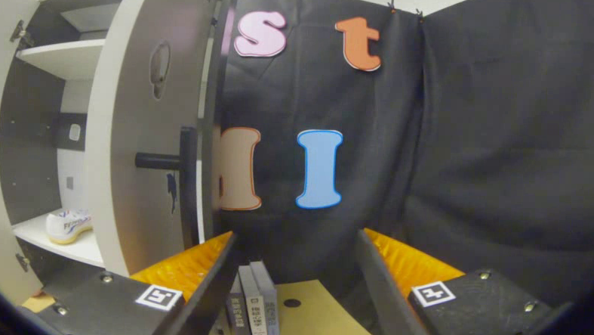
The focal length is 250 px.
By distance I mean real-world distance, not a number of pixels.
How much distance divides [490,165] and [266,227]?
80.0 centimetres

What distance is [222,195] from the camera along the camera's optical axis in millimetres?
767

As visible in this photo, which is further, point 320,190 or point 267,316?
point 320,190

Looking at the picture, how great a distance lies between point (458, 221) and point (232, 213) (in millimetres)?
790

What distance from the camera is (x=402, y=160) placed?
902 millimetres

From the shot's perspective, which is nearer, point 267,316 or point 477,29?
point 267,316

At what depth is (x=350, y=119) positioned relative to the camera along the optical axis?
83.6cm

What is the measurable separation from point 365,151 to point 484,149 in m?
0.44

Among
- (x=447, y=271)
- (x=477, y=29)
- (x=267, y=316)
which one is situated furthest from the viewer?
(x=477, y=29)

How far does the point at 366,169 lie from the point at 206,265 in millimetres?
811

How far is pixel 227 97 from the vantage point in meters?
0.73

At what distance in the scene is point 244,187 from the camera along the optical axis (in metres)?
0.78

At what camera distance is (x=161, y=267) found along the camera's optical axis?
0.10 m

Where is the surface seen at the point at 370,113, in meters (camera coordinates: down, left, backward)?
(-0.221, -0.275, -0.851)

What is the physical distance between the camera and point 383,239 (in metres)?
0.14

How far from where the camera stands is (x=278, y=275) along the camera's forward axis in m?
0.87

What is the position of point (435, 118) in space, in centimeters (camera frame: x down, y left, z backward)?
(-20.1, -55.1, -82.4)

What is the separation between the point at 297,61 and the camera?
77.1 cm

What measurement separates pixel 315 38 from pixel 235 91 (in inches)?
14.71

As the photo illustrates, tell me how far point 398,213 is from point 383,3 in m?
1.17

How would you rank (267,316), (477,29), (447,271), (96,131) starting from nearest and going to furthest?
(447,271)
(96,131)
(267,316)
(477,29)

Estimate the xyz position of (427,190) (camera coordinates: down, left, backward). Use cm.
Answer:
(11.5, -50.4, -84.1)

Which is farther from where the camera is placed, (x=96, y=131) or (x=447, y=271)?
(x=96, y=131)
